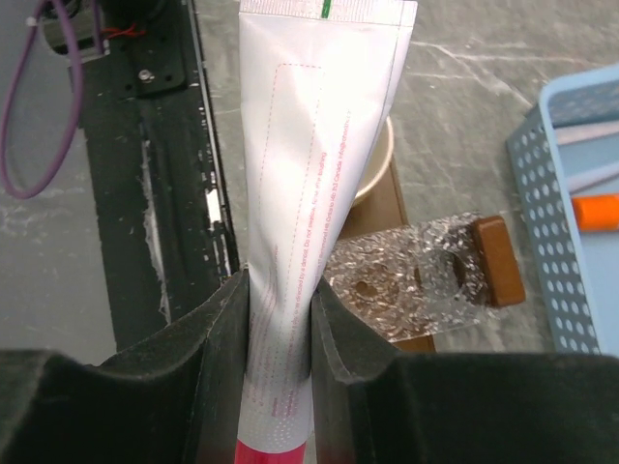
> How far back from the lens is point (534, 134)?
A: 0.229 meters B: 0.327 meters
B
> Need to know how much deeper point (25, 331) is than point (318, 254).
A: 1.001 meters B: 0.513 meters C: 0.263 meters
C
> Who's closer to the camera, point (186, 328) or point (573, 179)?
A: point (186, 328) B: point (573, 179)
A
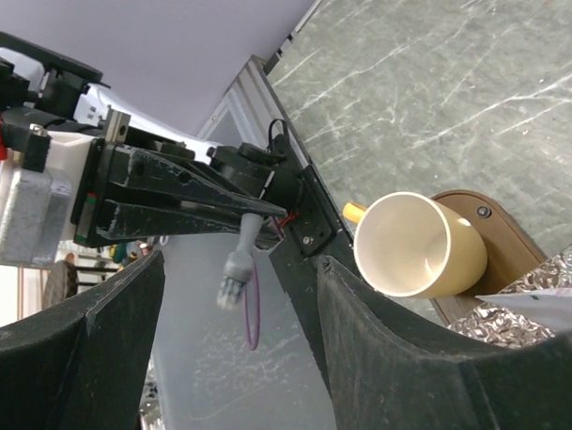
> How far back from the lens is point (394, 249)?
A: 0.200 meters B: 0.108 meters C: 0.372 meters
C
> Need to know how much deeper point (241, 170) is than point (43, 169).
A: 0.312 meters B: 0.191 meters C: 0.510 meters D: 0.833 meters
A
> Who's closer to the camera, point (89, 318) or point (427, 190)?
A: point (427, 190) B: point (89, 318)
B
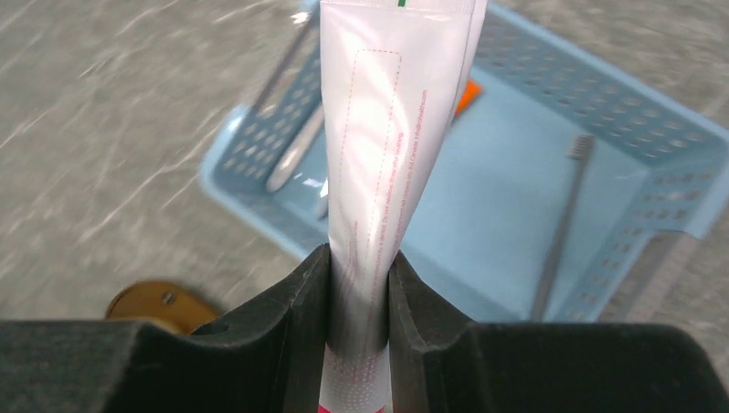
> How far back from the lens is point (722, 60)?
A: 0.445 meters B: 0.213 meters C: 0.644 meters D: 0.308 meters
D
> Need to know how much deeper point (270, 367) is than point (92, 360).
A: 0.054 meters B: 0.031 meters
B
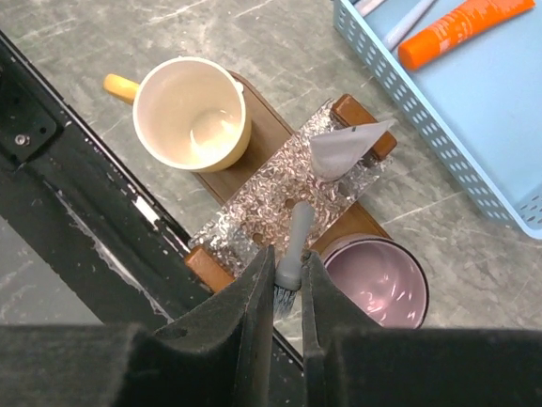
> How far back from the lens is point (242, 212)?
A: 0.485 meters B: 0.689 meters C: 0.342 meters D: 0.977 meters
C
